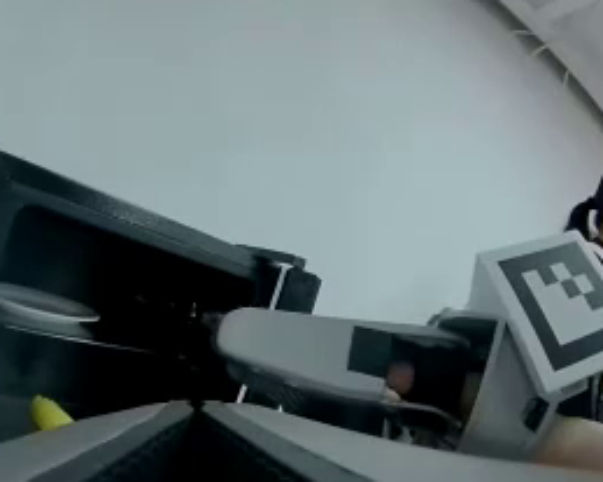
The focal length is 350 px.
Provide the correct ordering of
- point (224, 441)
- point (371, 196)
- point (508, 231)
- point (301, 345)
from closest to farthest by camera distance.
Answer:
1. point (224, 441)
2. point (301, 345)
3. point (371, 196)
4. point (508, 231)

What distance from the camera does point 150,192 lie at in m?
0.94

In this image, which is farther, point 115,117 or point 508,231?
point 508,231

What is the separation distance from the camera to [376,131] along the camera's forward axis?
4.327ft

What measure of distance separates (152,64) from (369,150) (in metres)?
0.81

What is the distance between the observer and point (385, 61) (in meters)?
1.35

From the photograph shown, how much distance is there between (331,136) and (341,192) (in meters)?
0.20

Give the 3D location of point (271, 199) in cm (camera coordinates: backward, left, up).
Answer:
(-112.4, 9.3, 13.4)

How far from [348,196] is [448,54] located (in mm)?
902

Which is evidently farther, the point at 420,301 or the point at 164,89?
the point at 420,301

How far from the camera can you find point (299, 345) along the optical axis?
145mm

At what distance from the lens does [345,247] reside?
1263mm

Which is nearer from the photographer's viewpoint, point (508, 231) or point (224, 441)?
point (224, 441)

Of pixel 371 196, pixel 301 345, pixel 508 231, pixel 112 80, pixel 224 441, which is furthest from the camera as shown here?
pixel 508 231

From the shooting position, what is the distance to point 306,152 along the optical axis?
1.18 metres

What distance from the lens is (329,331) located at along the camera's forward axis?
146 millimetres

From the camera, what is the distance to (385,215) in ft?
4.41

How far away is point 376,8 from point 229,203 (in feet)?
3.44

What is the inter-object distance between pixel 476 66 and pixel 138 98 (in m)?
1.57

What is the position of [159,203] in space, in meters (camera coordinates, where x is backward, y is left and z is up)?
(-0.954, 0.406, 0.109)

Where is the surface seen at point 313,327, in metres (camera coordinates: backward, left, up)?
(-0.148, -0.006, -0.036)

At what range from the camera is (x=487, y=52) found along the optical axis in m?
1.68

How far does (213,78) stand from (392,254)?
0.89 metres
